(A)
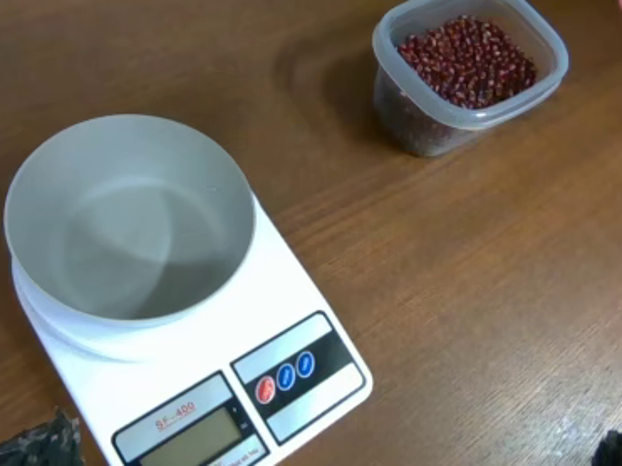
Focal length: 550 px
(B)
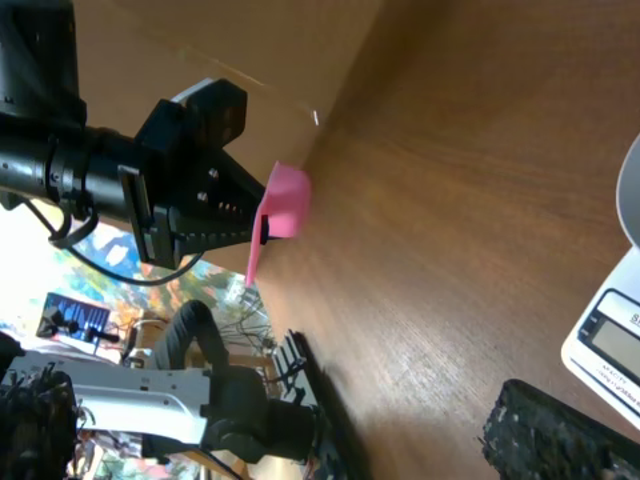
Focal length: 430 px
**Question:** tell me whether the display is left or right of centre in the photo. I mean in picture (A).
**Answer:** Left

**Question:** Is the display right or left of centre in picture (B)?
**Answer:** Right

